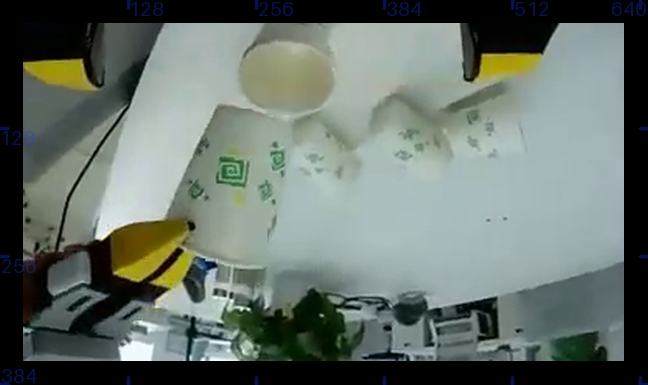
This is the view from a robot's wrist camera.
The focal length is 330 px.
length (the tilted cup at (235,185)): 3.3 in
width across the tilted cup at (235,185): 2.2 in
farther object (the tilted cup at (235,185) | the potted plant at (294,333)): the potted plant
